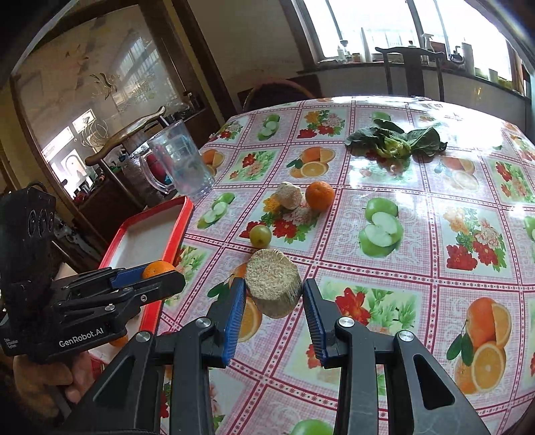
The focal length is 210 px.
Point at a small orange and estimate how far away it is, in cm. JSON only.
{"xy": [320, 192], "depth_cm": 23.4}
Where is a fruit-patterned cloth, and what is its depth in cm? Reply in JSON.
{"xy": [443, 266], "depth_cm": 14.7}
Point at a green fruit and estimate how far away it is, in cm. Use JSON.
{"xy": [378, 204], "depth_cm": 22.7}
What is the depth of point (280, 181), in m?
0.33
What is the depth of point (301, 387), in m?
0.13
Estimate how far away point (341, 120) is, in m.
0.36
